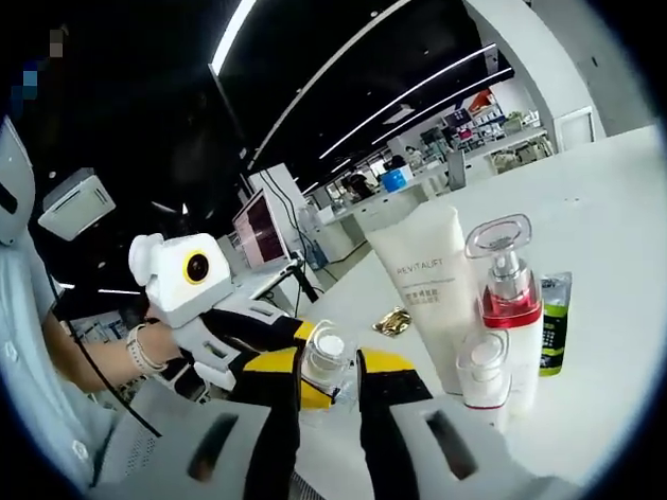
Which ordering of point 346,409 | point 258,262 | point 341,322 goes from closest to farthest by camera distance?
point 346,409
point 341,322
point 258,262

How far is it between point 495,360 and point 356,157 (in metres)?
5.83

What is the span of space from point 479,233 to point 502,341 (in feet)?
0.19

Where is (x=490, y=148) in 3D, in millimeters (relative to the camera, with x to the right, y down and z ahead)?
(1702, -1094, 1796)

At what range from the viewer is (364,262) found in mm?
749

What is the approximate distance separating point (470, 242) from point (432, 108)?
19.553 feet

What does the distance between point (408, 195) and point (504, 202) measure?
2.36 m

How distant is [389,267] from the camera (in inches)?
5.40

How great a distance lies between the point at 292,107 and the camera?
2.94 meters

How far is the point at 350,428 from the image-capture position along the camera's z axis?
19.2cm

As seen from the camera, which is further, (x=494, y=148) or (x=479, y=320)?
(x=494, y=148)

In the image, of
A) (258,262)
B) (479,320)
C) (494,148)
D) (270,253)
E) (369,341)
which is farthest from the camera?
(494,148)

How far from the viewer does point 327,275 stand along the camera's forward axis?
3.60 m

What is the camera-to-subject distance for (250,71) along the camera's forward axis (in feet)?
6.00

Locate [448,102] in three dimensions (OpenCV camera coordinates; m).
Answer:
(2.861, -3.675, 4.123)

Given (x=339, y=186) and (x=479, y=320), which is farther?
(x=339, y=186)

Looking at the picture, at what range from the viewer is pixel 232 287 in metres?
0.20

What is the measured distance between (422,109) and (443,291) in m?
5.95

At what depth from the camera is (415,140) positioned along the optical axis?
16.021ft

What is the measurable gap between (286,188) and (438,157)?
11.885 feet

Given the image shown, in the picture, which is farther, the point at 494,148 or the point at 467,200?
the point at 494,148

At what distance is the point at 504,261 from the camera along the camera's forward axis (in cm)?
8.4

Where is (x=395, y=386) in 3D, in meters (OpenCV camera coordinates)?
(0.021, 0.047, 0.064)
